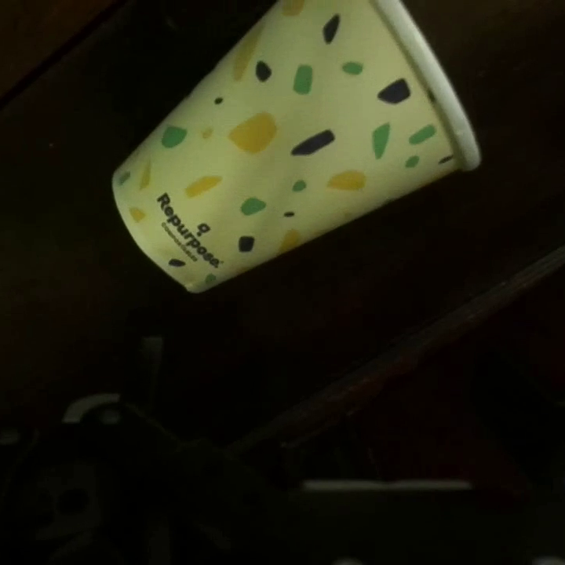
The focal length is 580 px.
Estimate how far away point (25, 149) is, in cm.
24.2
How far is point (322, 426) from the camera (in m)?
0.339
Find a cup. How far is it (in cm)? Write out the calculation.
Location: (318, 128)
Opposite edges: (116, 203), (434, 58)
Apparent size = √((434 − 116)² + (203 − 58)²) = 349 px
Physical size ≈ 11.4 cm
Depth = focal length × physical size ÷ apparent size = 580 × 11.4 ÷ 349 = 18.9 cm
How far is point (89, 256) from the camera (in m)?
0.272
